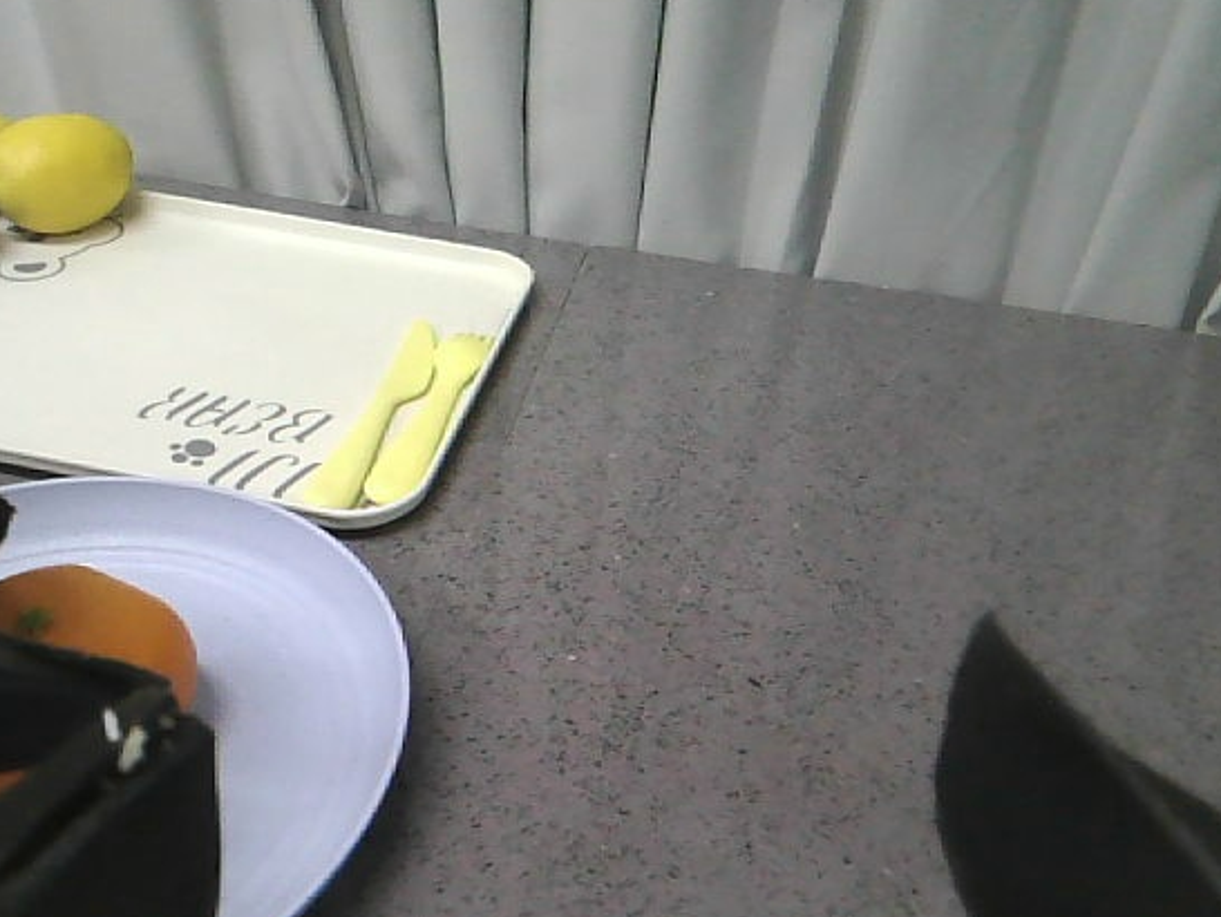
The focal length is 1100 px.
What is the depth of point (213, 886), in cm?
11.6
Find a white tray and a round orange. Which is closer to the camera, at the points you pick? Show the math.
White tray: at (184, 341), depth ≈ 56.2 cm
Round orange: at (70, 607), depth ≈ 32.3 cm
Compare the depths: 32.3 < 56.2
Answer: round orange
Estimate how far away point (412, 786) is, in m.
0.356
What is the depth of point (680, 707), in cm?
39.0
